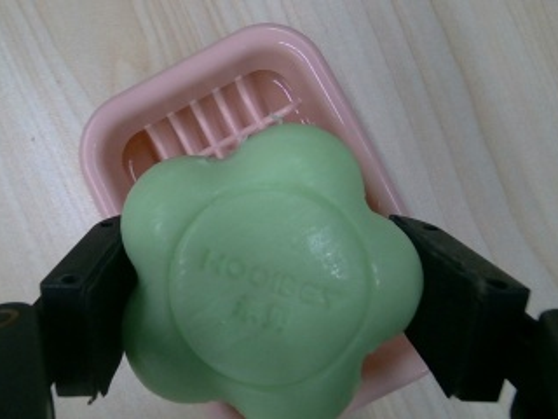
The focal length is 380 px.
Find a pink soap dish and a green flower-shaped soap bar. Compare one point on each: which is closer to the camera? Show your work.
Pink soap dish: pixel (257, 82), depth ≈ 13.4 cm
Green flower-shaped soap bar: pixel (279, 274), depth ≈ 6.7 cm
Comparison: 6.7 < 13.4
Closer: green flower-shaped soap bar
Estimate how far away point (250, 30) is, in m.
0.120
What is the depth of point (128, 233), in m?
0.074
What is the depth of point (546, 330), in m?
0.061
